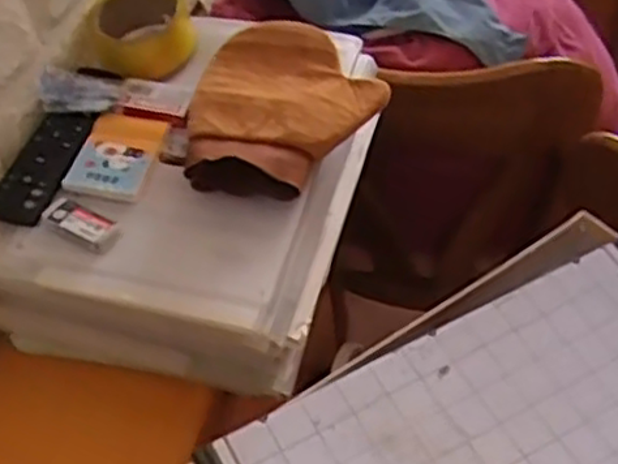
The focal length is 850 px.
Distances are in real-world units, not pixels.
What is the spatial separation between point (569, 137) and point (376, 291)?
0.50 m

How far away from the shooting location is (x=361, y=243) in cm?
124.3

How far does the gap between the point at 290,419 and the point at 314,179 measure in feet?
1.04

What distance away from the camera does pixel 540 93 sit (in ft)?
2.92

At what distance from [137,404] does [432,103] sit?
42.9cm

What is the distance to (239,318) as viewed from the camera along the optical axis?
61.7 centimetres

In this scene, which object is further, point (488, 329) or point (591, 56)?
point (591, 56)

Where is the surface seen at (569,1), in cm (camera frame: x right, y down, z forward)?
(34.0, -30.0, 109.1)

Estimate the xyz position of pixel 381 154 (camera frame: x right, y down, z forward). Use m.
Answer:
(0.086, -0.092, 1.009)

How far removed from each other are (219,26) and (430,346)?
486mm

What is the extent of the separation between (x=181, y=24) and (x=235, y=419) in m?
0.37

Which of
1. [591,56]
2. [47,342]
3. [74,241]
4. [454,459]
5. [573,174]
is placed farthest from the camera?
[591,56]

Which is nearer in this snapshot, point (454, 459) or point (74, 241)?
point (454, 459)

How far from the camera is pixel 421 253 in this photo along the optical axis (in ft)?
4.03

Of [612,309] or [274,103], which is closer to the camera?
[612,309]

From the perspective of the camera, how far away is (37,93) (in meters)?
0.72

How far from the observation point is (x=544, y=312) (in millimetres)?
455

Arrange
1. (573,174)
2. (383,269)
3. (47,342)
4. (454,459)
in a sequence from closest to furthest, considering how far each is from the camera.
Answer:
(454,459) → (47,342) → (573,174) → (383,269)

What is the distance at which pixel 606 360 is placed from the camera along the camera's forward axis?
0.44 metres

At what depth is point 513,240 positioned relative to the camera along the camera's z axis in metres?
1.16

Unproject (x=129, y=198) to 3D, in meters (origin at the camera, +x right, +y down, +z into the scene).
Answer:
(-0.142, -0.027, 0.682)

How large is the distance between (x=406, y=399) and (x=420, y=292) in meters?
0.91

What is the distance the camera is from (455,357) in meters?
0.44
